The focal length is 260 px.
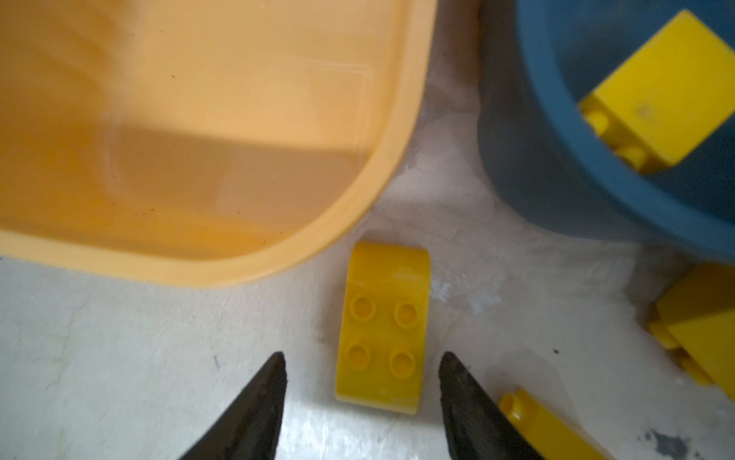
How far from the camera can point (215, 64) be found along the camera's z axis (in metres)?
0.132

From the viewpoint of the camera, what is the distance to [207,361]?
0.397 ft

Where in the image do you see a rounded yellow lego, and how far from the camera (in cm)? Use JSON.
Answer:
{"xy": [384, 326], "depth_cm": 9.7}

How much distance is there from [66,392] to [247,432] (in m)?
0.136

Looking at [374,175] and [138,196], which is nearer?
[374,175]

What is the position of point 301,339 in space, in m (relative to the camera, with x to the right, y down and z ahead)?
(-0.028, 0.048, 0.118)

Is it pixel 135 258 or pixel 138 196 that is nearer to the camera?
pixel 135 258

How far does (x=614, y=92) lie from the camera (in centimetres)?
8.2

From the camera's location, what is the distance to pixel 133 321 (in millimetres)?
127

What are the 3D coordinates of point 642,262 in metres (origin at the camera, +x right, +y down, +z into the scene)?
(0.117, 0.014, 0.108)

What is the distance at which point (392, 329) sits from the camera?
0.318ft

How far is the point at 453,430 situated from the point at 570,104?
0.092m

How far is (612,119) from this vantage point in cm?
8.3

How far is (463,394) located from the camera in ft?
0.249

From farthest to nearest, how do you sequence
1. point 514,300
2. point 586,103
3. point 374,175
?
point 514,300 → point 586,103 → point 374,175

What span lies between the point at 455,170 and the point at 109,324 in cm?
18.3

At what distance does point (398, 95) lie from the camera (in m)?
0.056

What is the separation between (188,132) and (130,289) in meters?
0.079
